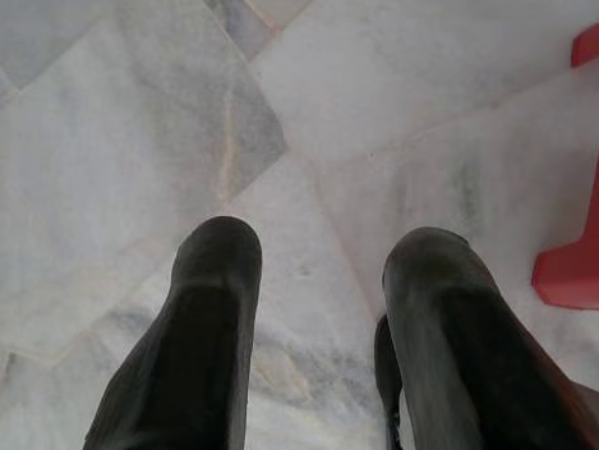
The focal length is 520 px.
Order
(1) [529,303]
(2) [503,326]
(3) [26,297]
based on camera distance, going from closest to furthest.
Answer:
1. (2) [503,326]
2. (1) [529,303]
3. (3) [26,297]

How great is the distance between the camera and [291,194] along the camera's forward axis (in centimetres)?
66.0

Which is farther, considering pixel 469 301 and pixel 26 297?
pixel 26 297

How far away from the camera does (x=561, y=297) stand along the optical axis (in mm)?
572

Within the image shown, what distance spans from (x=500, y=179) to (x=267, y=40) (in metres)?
0.345

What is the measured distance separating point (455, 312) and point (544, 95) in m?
0.651

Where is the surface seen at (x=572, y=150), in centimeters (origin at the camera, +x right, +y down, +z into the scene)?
(32.7, -8.9, 62.6)

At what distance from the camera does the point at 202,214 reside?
67.1 cm

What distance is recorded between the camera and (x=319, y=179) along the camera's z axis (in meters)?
0.658

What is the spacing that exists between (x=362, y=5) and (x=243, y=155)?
0.810ft

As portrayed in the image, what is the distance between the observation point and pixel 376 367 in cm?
63.1

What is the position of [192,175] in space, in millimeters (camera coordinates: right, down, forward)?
(-141, -64, 678)

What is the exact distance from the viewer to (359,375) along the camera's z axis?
2.066ft

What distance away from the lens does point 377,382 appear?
0.629 metres

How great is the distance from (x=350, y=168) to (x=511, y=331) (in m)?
0.593

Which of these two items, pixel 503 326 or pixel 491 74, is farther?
pixel 491 74

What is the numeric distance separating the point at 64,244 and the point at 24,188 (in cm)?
10.1

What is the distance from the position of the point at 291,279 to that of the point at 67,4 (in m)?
0.503

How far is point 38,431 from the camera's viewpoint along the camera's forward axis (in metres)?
0.673

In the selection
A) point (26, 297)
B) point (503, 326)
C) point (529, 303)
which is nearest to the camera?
point (503, 326)

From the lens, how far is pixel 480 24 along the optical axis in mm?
655

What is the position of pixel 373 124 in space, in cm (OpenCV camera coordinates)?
(9.3, -12.6, 65.7)
